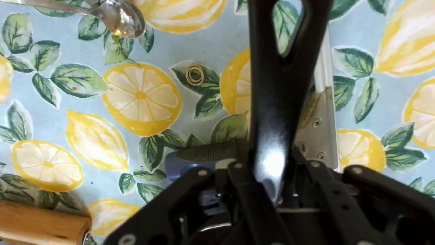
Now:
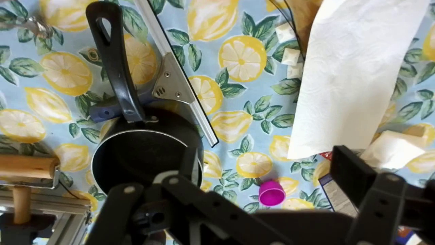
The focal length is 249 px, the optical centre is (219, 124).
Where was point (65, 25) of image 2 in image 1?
[163, 19]
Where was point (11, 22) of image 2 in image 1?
[72, 4]
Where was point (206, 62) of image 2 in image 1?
[380, 109]
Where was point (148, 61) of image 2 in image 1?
hidden
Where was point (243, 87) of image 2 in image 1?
[423, 157]
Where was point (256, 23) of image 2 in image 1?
out of view
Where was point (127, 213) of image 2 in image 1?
on the gripper
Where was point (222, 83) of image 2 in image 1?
[394, 147]
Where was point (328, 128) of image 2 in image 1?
out of view
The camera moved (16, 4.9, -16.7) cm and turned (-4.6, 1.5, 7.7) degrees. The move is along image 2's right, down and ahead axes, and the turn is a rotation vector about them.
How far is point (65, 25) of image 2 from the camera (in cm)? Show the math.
In image 1: (163, 19)
Lens distortion: small
Corrected for the turn = (163, 19) rotated by (4.6, -1.5, -7.7) degrees = (138, 3)
Shift in x = 138 - 65 = 73 px
Pixels from centre = 138 - 219 = -81 px
Depth = (focal length * move right - pixels from centre * move ahead) / shift = (249 * 16 - (-81) * (-16.7)) / 73 = (3984 - 1352.7) / 73 = 2631.3 / 73 = 36.0 cm
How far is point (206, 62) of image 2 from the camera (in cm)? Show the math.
In image 1: (380, 109)
Lens distortion: small
Corrected for the turn = (380, 109) rotated by (4.6, -1.5, -7.7) degrees = (368, 68)
Shift in x = 368 - 206 = 162 px
Pixels from centre = 368 - 219 = 149 px
Depth = (focal length * move right - pixels from centre * move ahead) / shift = (249 * 16 - 149 * (-16.7)) / 162 = (3984 - (-2488.3)) / 162 = 6472.3 / 162 = 40.0 cm
